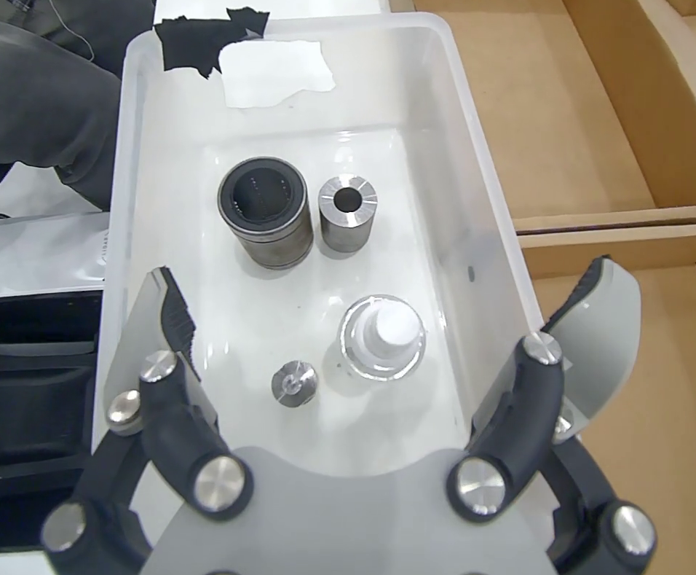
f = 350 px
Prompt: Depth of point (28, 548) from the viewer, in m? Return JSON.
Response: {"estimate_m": 0.432}

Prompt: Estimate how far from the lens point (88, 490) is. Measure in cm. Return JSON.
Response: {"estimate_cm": 8.0}

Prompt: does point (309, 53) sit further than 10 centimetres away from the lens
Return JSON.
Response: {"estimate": true}

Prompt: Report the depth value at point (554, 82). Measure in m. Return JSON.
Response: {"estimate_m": 0.305}

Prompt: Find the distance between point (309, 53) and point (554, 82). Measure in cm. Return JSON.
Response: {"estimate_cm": 25.2}

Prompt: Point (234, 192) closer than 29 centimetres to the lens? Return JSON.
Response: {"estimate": true}

